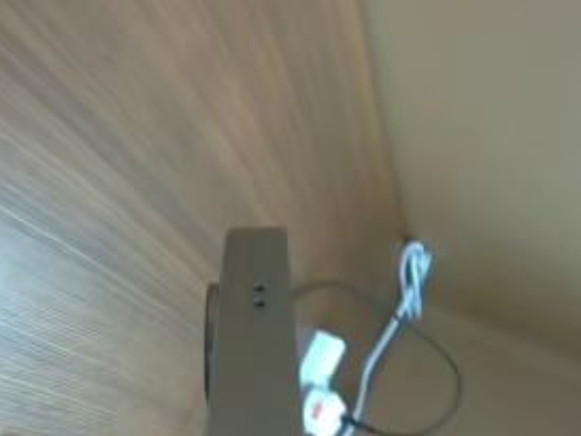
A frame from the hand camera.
From where this photo was taken, how far away is the spot at [181, 315]? No need to be exact.
The distance from the camera to the spot at [181, 315] comes out to 453mm.
From where this photo was taken, how far away is the spot at [254, 143]? No need to be exact.
The distance from the camera to the spot at [254, 143] comes out to 463mm.
From where this photo was taken, how far away is the spot at [445, 98]? No need to be exact.
The distance from the camera to the spot at [445, 98] comes out to 605mm.
From where this photo was taken, how far away is the spot at [324, 413]? No need to be exact.
The distance from the camera to the spot at [324, 413] comes out to 701mm.
From where this photo was taken, how far away is the spot at [326, 207]? No need to be exact.
The distance from the camera to the spot at [326, 207] comes out to 632mm.
From where this photo was taken, how far away is the spot at [169, 247]? No need to be exact.
The distance from the camera to the spot at [169, 247] comes out to 411mm.
For the log: distance between the spot at [326, 207] and the spot at [169, 247]? No need to be exact.
In the real scene, the spot at [326, 207] and the spot at [169, 247] are separated by 246mm, point to point.
Is the spot at [279, 360] less than 39mm out from the lens?
no
